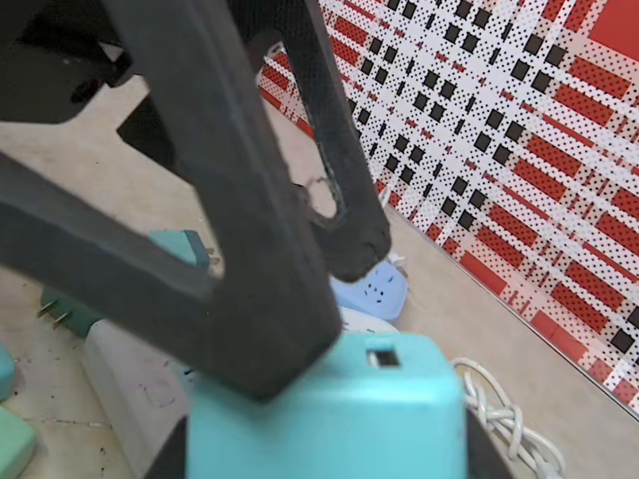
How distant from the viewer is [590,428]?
21.51 inches

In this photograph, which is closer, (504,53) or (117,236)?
(117,236)

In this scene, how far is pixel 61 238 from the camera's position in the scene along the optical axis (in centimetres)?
7.0

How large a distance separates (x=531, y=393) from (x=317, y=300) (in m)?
0.54

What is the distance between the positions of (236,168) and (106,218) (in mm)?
25

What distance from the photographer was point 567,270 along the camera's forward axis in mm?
684

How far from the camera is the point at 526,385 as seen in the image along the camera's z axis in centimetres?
55.6

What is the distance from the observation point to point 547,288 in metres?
0.70

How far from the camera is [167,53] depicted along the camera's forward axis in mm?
60

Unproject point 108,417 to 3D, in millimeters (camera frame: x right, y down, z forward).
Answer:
(-124, 94, 330)

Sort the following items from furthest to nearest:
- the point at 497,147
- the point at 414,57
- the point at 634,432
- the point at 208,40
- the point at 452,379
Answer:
the point at 414,57 → the point at 497,147 → the point at 634,432 → the point at 452,379 → the point at 208,40

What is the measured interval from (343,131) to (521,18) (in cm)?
63.5

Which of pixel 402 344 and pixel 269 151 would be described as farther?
pixel 402 344

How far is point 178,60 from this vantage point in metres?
0.06

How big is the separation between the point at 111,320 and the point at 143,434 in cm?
25.4

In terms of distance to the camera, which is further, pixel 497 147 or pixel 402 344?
pixel 497 147

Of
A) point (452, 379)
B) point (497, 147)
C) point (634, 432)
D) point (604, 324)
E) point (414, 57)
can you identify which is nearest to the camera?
point (452, 379)

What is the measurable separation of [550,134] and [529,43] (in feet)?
0.37

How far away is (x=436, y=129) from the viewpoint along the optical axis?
2.507 feet

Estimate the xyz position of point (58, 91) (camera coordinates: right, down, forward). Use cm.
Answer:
(-5.9, -3.1, 11.5)

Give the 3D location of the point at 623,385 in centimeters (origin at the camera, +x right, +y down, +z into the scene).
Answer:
(35.3, 15.2, 66.1)

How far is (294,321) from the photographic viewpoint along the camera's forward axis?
0.227 ft

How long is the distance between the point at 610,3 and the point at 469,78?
0.19 meters
